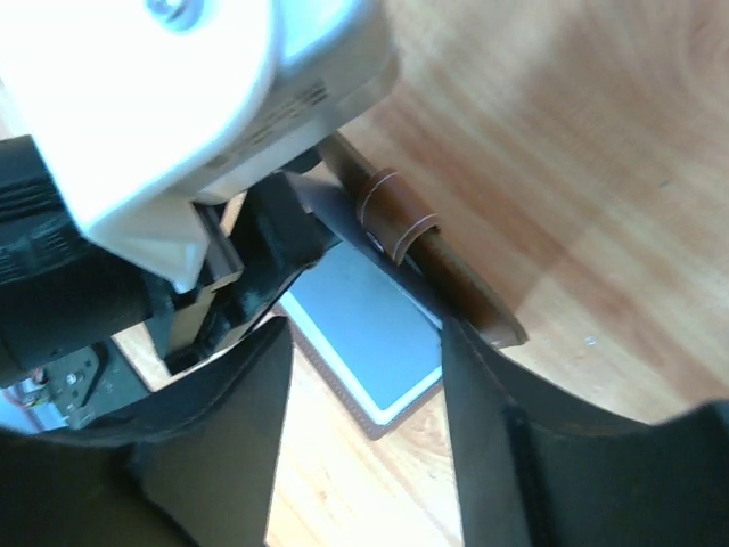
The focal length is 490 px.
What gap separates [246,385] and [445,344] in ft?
0.19

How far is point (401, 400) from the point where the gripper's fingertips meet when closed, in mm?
91

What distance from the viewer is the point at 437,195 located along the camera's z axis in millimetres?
214

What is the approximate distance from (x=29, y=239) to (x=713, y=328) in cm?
20.8

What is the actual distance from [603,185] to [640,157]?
15 mm

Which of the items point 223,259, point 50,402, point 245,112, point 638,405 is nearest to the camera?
point 245,112

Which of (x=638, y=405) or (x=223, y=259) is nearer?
(x=223, y=259)

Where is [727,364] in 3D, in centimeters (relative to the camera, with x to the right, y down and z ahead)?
(12.7, 3.2, 16.9)

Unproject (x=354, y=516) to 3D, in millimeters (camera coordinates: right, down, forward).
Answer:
(-5, 138, 276)

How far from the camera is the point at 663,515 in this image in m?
0.04

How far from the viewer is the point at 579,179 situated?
0.18 meters

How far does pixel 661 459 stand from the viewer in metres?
0.04

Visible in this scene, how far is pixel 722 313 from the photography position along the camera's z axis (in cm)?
16.7

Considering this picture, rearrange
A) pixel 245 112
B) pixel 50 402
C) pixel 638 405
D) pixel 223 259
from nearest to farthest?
1. pixel 245 112
2. pixel 223 259
3. pixel 638 405
4. pixel 50 402

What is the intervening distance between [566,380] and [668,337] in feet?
0.14

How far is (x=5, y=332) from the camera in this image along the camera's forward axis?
0.356 feet

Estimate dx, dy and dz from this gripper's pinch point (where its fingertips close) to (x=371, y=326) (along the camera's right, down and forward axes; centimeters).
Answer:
(0.9, 0.8, 8.1)

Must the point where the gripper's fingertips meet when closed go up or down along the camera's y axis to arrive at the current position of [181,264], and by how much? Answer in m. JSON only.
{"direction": "up", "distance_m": 0.019}

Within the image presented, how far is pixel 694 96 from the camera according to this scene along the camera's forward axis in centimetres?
16.0

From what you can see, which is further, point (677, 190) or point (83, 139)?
point (677, 190)

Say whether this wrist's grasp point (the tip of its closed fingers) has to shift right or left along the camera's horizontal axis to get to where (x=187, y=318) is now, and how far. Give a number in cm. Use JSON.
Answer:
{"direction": "left", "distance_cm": 4.0}

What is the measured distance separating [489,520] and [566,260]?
13.0cm

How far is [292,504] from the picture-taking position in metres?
0.30

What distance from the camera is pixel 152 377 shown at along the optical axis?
354 mm

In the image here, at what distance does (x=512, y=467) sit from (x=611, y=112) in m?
0.15

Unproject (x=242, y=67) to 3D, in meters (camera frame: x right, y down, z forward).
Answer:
(-0.013, -0.021, 0.050)

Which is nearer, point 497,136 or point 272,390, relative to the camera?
point 272,390
